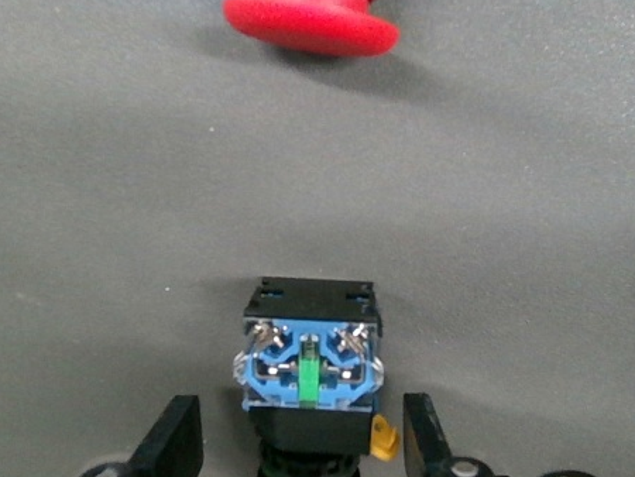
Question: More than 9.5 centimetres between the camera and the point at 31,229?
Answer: yes

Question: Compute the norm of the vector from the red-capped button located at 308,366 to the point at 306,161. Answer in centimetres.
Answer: 5.5

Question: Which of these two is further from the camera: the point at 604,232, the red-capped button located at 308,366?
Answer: point at 604,232

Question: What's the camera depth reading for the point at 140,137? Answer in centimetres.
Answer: 14.9

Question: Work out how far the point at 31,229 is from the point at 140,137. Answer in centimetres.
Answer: 4.3

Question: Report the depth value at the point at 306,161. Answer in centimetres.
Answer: 14.8

